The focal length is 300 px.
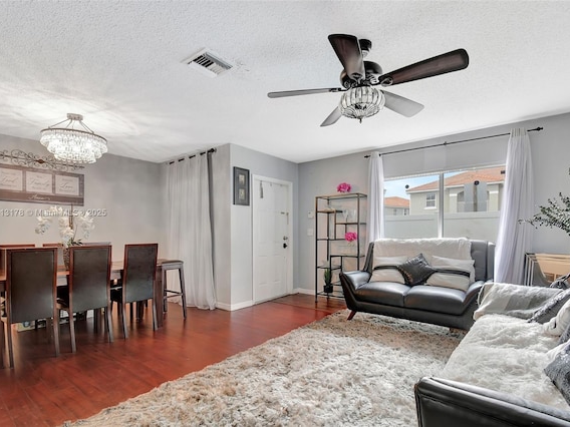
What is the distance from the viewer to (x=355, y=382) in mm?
2185

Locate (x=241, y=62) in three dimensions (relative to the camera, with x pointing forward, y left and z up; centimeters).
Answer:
(231, 33, 114)

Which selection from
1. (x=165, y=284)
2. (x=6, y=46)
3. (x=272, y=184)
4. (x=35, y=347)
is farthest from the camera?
(x=272, y=184)

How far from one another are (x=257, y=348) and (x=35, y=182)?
154 inches

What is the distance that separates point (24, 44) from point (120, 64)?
1.84ft

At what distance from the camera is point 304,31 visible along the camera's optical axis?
1936 mm

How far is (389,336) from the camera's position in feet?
10.2

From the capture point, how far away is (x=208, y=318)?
13.4 feet

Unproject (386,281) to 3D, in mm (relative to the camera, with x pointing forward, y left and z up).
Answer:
(3605, -1231, -817)

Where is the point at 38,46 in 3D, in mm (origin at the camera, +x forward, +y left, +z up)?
(2155, 1675, 1140)

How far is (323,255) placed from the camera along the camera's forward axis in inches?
210

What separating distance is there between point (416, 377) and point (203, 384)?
1577 mm

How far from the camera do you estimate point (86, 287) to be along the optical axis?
10.5ft

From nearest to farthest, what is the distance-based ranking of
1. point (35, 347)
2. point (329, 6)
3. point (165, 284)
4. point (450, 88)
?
point (329, 6), point (450, 88), point (35, 347), point (165, 284)

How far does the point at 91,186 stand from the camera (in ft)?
16.0

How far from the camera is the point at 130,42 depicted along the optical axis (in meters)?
2.09

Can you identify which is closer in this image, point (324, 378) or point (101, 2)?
point (101, 2)

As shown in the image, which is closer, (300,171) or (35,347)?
(35,347)

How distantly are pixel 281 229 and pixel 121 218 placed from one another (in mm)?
2686

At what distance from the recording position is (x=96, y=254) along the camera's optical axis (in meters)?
3.24

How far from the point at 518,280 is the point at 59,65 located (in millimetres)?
4837

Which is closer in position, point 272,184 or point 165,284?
point 165,284

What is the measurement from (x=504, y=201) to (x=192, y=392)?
3.78 meters
